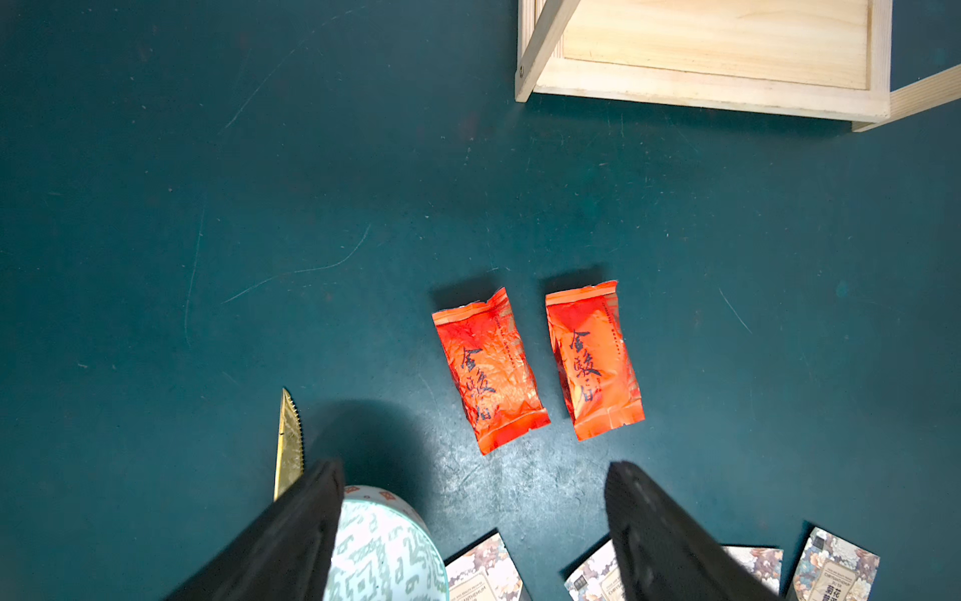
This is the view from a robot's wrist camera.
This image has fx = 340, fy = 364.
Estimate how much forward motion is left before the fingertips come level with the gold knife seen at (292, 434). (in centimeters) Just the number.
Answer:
10.4
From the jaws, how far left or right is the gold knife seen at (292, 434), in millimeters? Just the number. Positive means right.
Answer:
-127
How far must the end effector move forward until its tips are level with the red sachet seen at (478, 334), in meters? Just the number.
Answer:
0.127
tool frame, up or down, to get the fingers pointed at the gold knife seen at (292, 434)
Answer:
down
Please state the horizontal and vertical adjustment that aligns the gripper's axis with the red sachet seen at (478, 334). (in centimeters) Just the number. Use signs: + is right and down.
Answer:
[0.2, 3.9]
